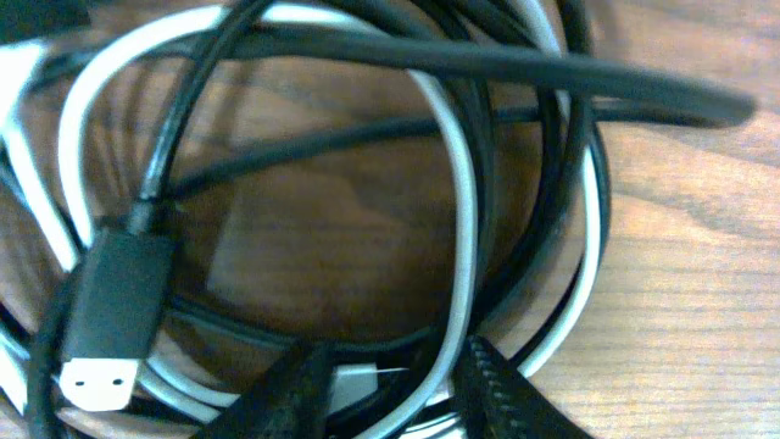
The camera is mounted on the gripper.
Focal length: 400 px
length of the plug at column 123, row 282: 3.2 cm.
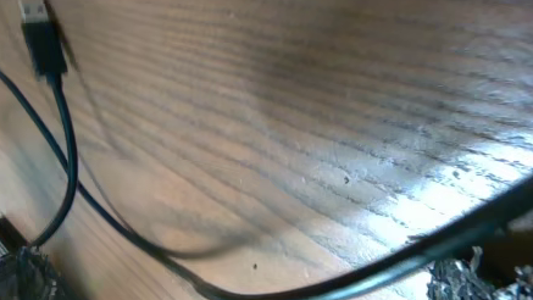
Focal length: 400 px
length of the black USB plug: 4.4 cm.
